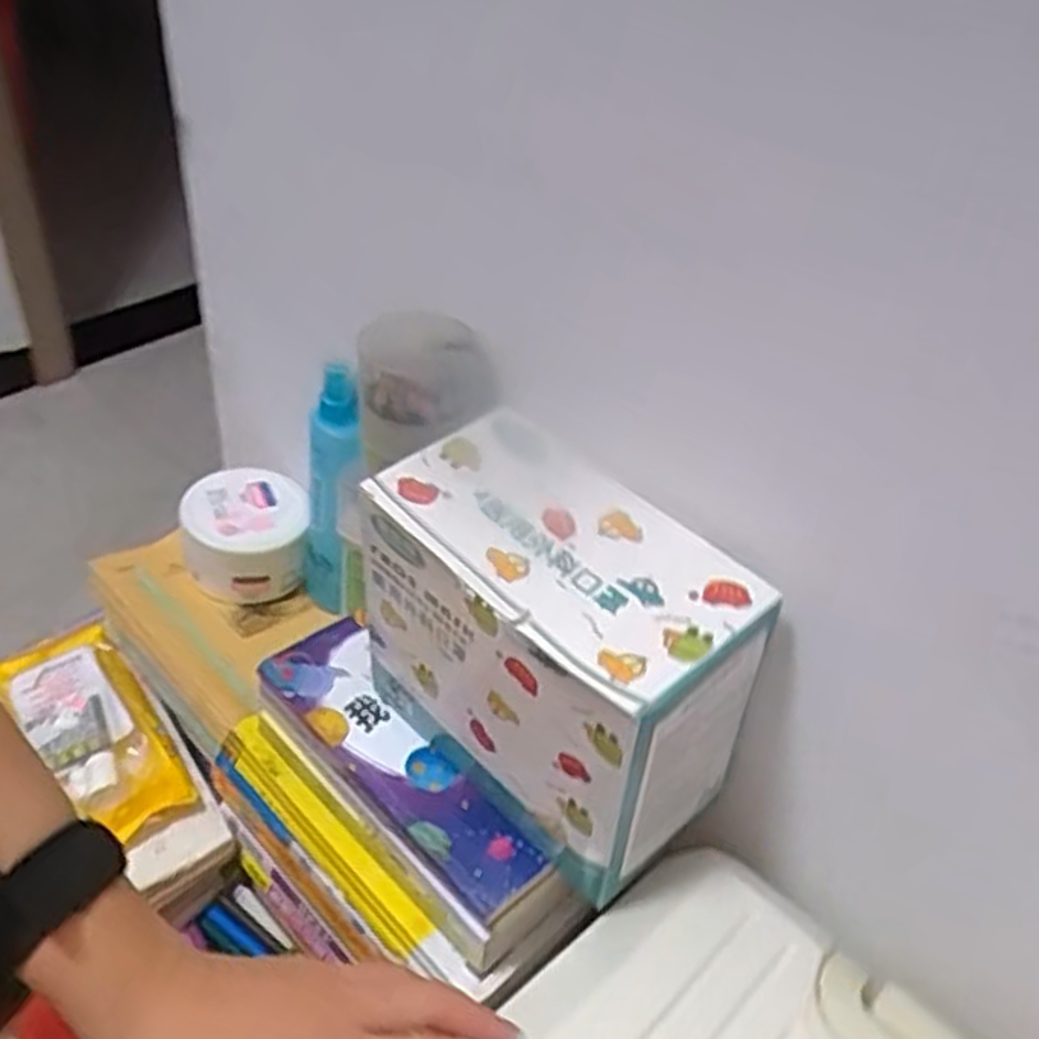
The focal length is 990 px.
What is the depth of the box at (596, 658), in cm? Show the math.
Endpoints: (383, 469), (716, 796)
Actual span ≈ 24.1 cm
Apparent span = √((716 - 383)² + (796 - 469)²) = 467 px
Depth = focal length × actual span / apparent span = 990 × 24.1 / 467 = 51.1 cm
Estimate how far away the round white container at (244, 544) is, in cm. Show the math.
Endpoints: (244, 467), (244, 605)
Actual span ≈ 10.5 cm
Apparent span = 605 - 467 = 138 px
Depth = focal length × actual span / apparent span = 990 × 10.5 / 138 = 75.3 cm
